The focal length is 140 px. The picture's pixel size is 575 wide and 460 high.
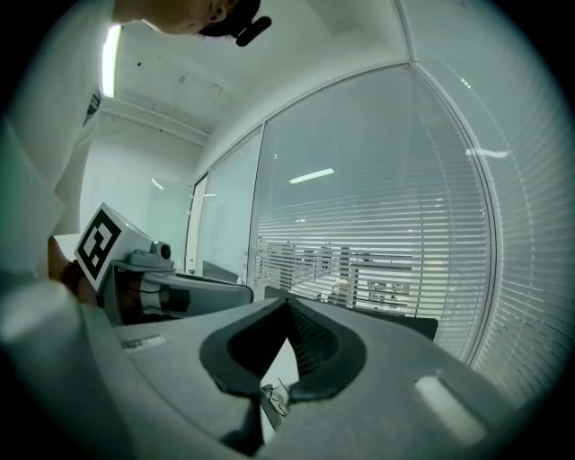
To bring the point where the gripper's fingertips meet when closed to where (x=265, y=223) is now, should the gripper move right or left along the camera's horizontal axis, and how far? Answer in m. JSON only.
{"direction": "left", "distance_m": 0.128}

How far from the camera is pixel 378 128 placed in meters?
0.50

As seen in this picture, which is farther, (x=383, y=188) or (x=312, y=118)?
(x=312, y=118)

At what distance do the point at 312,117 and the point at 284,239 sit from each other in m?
0.84

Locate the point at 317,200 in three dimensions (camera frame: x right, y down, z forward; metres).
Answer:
(0.151, -0.136, 0.652)

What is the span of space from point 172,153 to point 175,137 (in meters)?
0.36

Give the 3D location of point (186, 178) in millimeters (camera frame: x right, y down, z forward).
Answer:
(-1896, -946, 2139)

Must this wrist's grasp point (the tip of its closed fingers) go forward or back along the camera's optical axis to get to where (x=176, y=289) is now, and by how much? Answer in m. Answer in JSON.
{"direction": "back", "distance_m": 0.027}

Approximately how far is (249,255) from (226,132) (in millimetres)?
1851

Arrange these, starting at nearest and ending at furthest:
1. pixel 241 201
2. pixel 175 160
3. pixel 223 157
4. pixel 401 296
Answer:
pixel 401 296 → pixel 241 201 → pixel 223 157 → pixel 175 160

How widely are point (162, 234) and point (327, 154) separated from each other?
256.4 centimetres

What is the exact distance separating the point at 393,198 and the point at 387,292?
0.36m

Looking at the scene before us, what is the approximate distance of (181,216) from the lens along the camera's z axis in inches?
80.80

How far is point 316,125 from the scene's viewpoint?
2.398ft

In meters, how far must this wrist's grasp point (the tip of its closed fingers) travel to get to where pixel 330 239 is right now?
0.52

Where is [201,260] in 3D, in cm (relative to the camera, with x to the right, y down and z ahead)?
(-96.1, 36.8, 136.6)

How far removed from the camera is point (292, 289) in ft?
2.13

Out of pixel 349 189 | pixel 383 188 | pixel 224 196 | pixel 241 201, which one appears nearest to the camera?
pixel 383 188

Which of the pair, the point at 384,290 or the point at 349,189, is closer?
the point at 384,290

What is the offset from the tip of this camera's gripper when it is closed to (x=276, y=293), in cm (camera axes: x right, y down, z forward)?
(-4.8, 28.1, 55.2)

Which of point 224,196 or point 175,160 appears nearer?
point 224,196

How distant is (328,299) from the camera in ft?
1.74

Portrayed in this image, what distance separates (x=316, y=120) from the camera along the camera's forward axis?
2.416 ft

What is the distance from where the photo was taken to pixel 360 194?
532 millimetres

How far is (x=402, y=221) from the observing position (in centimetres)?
41.9

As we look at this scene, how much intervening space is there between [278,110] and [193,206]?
2014 millimetres

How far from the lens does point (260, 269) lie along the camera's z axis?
31.56 inches
